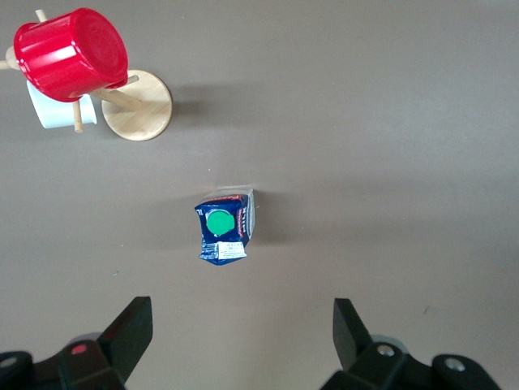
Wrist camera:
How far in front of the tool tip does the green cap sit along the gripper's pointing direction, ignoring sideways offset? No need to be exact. about 242 millimetres
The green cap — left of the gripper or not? yes
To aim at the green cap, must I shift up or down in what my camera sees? up
